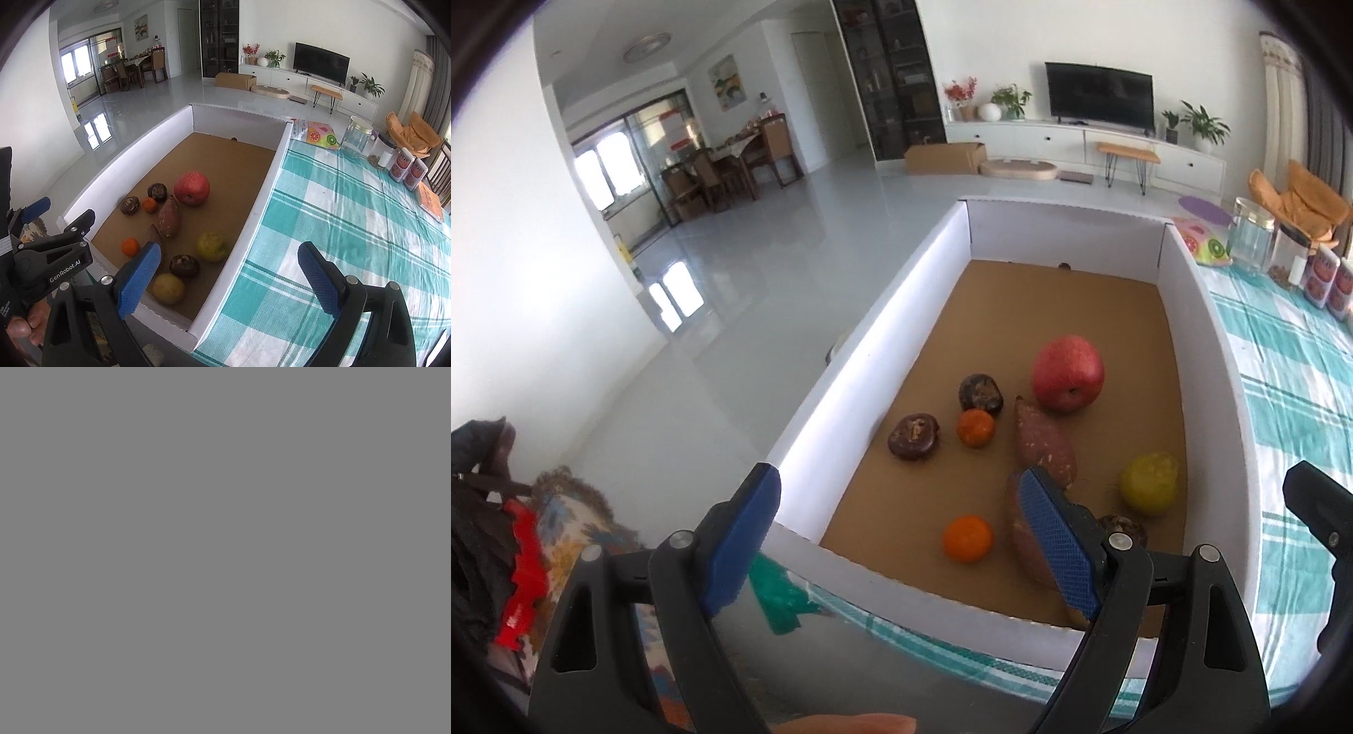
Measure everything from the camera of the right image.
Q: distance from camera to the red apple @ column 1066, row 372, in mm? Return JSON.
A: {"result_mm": 256}
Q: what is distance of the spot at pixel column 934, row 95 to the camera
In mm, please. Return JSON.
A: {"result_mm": 2235}
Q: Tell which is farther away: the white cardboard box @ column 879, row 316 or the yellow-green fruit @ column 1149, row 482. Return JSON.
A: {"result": "white cardboard box"}
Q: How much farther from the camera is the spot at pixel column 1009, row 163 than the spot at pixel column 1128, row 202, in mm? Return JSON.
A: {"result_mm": 589}
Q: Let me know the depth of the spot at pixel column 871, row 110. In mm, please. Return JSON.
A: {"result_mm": 2550}
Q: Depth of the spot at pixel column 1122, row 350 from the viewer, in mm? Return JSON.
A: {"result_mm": 322}
